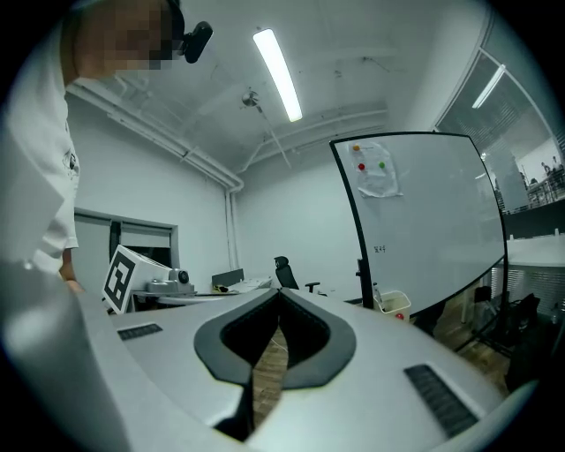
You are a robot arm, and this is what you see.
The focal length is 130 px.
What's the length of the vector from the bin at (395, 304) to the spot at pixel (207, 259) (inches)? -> 92.0 in
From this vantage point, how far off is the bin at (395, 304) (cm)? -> 37.7 cm
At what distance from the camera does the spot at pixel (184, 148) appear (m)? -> 1.533 m
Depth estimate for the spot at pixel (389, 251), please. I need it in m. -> 0.462 m
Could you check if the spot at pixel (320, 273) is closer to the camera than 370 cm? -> yes
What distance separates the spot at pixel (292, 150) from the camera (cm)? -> 266.5 cm
